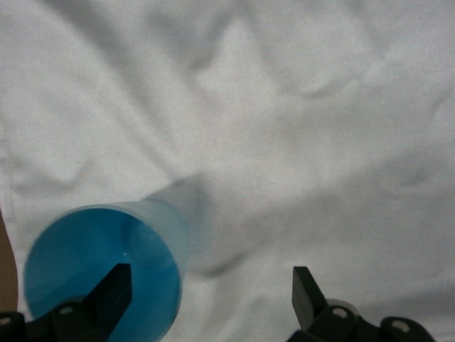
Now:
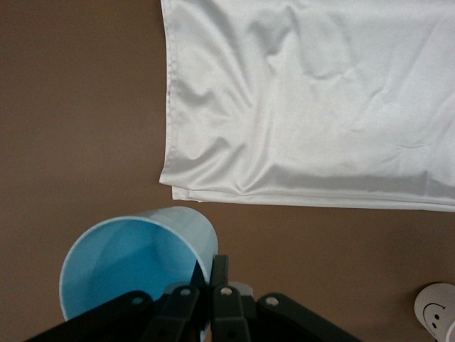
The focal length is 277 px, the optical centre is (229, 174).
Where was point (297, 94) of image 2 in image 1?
[274, 139]
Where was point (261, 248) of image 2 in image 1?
out of view
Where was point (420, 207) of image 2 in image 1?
out of view
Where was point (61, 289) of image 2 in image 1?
moved
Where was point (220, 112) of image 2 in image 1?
hidden
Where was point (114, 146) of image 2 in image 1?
out of view
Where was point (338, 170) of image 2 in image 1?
[396, 283]
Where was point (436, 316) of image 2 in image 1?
out of view
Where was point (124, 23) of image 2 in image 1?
out of view
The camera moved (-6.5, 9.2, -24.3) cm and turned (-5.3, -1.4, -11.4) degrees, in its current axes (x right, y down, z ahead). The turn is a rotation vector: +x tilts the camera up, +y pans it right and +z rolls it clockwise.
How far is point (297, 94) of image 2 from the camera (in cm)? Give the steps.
Match in image 1: (274, 139)
Lens distortion: small
Corrected for the turn = (274, 139) rotated by (5.3, 1.4, 11.4) degrees = (290, 123)
Disparity in y = 123 - 94 = 29 px
Pixels from centre = 123 - 174 = -51 px
Depth = (focal length * move down - pixels from centre * move ahead) / disparity = (277 * 9.2 - (-51) * (-24.3)) / 29 = (2548.4 - 1239.3) / 29 = 1309.1 / 29 = 45.1 cm
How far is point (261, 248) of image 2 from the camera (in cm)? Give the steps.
Match in image 1: out of view, so can't triangulate
Depth: about 48.1 cm
